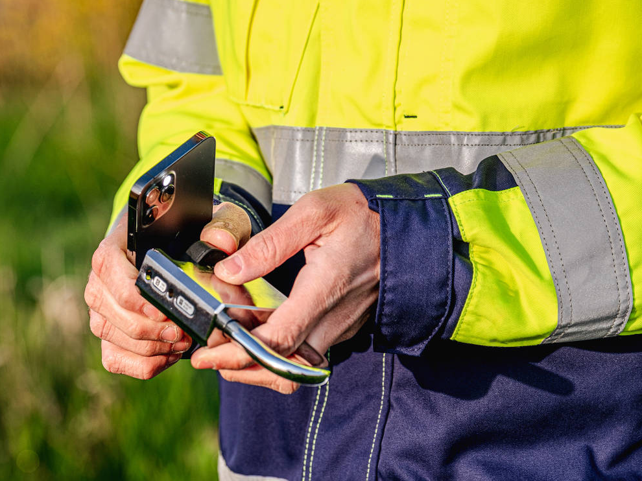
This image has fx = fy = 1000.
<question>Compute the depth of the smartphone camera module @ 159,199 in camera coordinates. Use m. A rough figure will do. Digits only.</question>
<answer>0.69</answer>
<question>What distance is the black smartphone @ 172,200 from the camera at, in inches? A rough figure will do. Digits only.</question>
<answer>28</answer>
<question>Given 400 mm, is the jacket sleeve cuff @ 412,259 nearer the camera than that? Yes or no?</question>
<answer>no</answer>
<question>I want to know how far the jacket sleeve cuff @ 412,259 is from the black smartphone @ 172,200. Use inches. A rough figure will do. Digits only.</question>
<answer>7</answer>
